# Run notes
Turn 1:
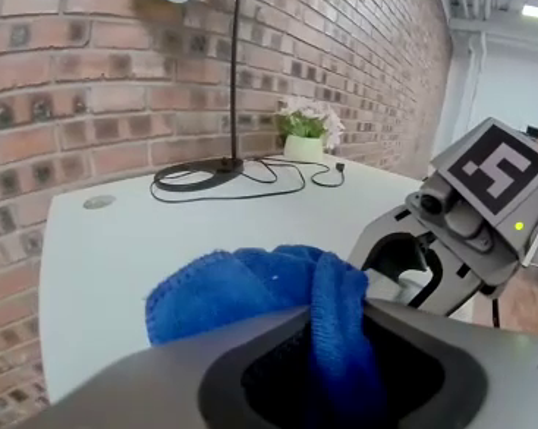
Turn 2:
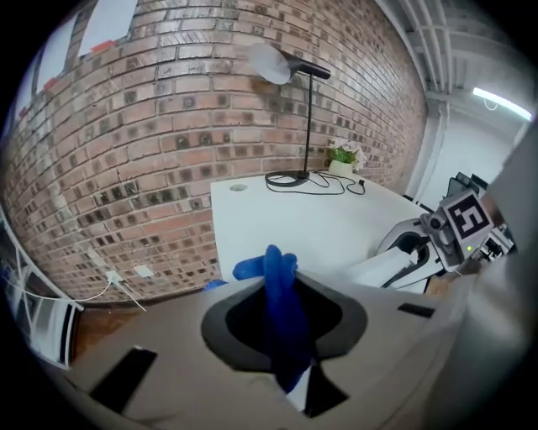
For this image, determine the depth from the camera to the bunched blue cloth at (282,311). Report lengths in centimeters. 7.7 cm.
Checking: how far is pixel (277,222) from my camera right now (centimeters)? 27.7 cm.
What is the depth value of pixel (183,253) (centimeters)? 52.2 cm.
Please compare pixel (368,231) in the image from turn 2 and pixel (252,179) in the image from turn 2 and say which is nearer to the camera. Pixel (368,231) in the image from turn 2.
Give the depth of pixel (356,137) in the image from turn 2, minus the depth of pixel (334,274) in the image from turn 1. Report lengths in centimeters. 58.7 cm.
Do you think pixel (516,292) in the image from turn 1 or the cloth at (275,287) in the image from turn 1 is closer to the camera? The cloth at (275,287) in the image from turn 1.
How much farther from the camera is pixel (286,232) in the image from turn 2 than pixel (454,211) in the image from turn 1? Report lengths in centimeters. 12.6 cm.
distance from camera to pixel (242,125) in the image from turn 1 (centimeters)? 59.8 cm.
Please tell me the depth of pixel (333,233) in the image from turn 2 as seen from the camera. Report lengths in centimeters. 25.8 cm.
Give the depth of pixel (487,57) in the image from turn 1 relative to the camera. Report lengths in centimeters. 162.0 cm.
